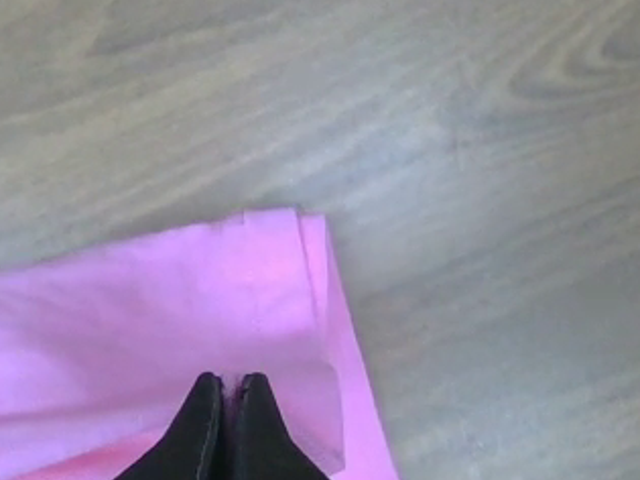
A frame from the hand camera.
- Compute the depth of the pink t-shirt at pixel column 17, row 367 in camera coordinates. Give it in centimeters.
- 21.7 cm
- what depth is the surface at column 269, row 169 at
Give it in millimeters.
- 228 mm
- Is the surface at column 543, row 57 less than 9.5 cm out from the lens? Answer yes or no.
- No
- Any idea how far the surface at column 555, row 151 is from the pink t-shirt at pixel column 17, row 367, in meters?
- 0.164 m
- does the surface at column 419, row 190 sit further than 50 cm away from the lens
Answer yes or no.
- No
